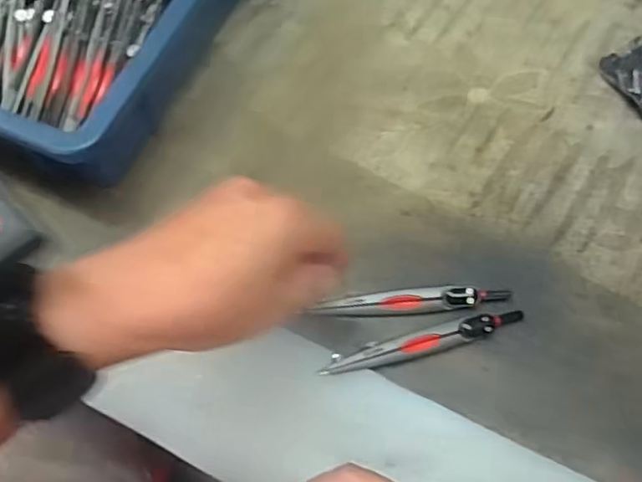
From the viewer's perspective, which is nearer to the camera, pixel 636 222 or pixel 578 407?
pixel 578 407

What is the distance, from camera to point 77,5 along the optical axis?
40.0cm

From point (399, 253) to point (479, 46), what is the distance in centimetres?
19.4

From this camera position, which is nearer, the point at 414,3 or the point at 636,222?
the point at 636,222

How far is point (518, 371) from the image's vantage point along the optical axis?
1.228 ft

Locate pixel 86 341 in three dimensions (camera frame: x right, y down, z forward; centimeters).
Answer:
(-8.0, 3.4, 21.0)

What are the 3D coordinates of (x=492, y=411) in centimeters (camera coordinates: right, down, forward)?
(10.2, 10.1, 36.6)

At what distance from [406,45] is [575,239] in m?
0.20

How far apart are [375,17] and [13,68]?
27.0 cm

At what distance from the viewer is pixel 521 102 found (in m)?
0.46

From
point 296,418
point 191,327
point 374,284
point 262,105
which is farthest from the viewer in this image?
point 262,105

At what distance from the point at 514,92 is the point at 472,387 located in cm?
23.1

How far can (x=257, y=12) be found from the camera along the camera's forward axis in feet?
1.64

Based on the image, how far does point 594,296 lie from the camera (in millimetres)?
398

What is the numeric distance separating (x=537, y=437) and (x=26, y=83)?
15.37 inches

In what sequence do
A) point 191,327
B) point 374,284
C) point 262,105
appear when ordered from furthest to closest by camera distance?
point 262,105 → point 374,284 → point 191,327

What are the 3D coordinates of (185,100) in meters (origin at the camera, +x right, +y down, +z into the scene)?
(-0.102, -0.105, 0.462)

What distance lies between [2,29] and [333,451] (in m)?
0.35

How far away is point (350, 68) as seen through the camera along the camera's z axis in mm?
474

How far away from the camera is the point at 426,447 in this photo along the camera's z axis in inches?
13.76

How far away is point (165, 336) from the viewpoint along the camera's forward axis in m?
0.23

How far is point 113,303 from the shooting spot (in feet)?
0.72

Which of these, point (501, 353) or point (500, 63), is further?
point (500, 63)
